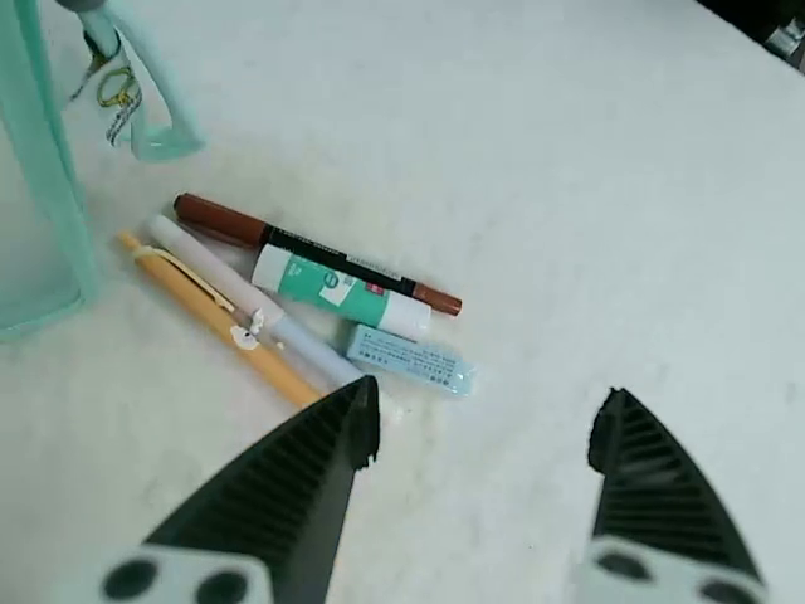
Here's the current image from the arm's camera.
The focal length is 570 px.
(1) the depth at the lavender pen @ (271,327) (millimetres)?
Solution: The depth is 250 millimetres.
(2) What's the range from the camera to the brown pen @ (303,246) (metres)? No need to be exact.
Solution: 0.26 metres.
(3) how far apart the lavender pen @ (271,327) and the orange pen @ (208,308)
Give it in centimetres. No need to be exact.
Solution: About 3 centimetres apart.
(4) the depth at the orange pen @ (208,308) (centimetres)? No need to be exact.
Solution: Maybe 24 centimetres.
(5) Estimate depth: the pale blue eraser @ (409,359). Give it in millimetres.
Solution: 264 millimetres from the camera.
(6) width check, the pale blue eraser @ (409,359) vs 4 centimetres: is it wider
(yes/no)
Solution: No
